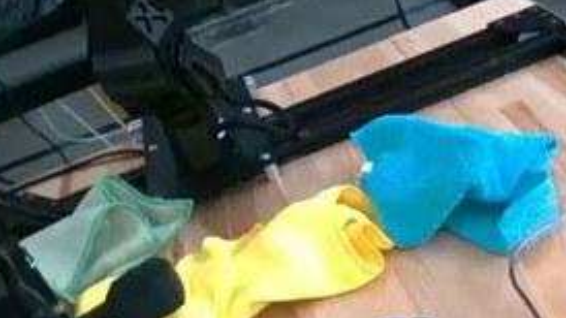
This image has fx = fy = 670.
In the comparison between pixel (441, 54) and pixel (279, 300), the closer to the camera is pixel (279, 300).
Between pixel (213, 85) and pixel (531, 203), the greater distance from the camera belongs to pixel (213, 85).
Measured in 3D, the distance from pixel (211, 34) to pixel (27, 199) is 3.069 meters.
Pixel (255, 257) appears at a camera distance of 0.496 meters.
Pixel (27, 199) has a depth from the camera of 0.649 meters.
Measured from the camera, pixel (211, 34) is 3.639 meters away.
